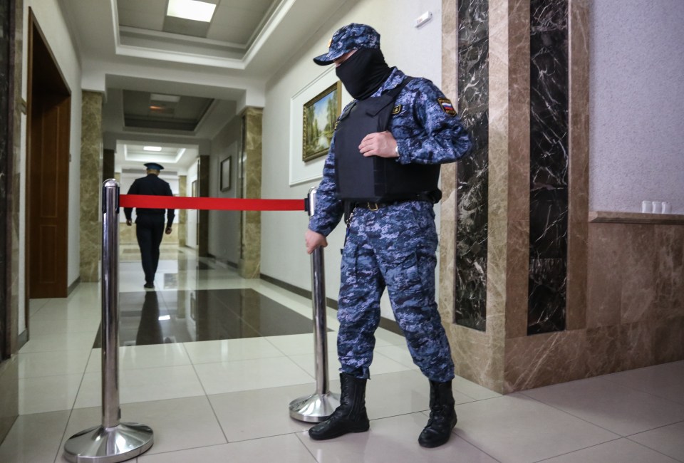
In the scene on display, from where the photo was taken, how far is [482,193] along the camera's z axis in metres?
2.53

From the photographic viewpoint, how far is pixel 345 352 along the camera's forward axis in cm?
194

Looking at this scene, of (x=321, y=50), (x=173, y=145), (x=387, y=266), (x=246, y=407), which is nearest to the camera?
(x=387, y=266)

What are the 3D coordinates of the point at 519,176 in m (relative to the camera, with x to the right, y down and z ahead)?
(0.86, -0.27, 2.41)

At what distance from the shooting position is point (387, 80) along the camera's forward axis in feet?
6.28

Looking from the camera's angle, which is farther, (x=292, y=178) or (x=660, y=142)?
(x=292, y=178)

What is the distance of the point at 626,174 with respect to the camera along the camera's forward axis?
9.32ft

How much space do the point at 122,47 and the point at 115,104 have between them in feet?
11.1

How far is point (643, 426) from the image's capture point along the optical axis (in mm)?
2023

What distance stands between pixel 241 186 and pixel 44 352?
5.16 m

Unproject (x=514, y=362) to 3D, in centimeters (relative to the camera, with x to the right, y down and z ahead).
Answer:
(84, 64, 242)

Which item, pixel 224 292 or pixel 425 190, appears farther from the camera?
pixel 224 292

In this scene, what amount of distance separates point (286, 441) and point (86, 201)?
235 inches

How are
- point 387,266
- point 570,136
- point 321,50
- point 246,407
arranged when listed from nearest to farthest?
point 387,266
point 246,407
point 570,136
point 321,50

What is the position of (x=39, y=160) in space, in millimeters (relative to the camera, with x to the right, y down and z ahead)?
(-3187, -747, 5215)

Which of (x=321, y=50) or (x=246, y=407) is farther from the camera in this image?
(x=321, y=50)

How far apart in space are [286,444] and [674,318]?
2.59 meters

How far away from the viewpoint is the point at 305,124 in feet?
18.6

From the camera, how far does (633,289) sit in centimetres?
285

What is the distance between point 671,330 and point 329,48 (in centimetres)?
271

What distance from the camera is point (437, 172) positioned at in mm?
1934

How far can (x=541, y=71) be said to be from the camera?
249 cm

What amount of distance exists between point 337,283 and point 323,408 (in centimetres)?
267
